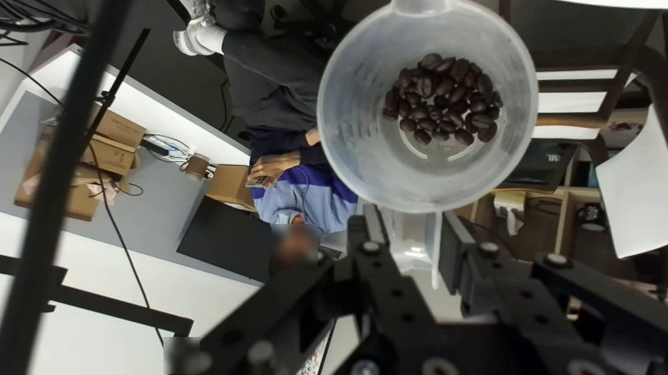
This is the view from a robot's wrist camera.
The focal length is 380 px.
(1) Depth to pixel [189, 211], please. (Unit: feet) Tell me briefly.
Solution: The distance from the camera to pixel [189, 211] is 7.1 feet.
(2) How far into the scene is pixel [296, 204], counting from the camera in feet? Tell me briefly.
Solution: In this image, the depth of pixel [296, 204] is roughly 5.9 feet.
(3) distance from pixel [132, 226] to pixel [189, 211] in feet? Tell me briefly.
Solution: The estimated distance from pixel [189, 211] to pixel [132, 226] is 1.0 feet.
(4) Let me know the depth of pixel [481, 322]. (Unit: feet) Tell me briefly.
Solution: In camera coordinates, pixel [481, 322] has a depth of 0.3 feet.
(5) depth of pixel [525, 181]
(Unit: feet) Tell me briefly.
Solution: Looking through the camera, pixel [525, 181] is about 5.2 feet away.
